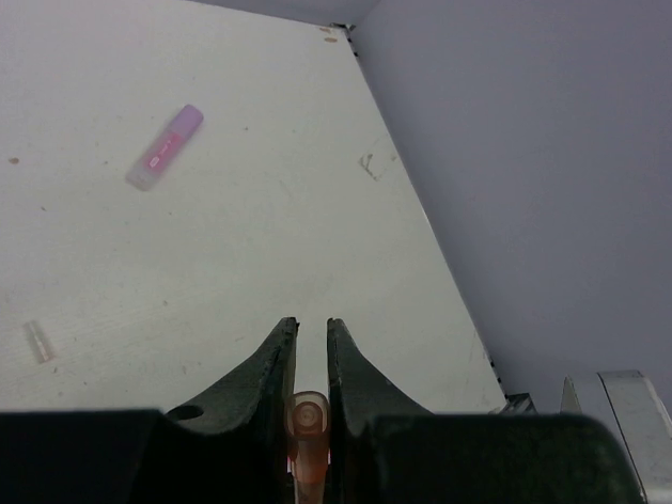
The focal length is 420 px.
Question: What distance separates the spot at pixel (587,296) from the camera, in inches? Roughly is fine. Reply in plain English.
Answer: Its depth is about 24 inches.

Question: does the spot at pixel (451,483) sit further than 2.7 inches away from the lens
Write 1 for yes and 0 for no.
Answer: 0

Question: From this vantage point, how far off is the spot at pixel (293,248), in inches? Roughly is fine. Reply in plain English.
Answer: The camera is 20 inches from the spot at pixel (293,248).

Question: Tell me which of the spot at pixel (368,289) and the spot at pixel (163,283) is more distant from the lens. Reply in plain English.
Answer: The spot at pixel (368,289), it's more distant.

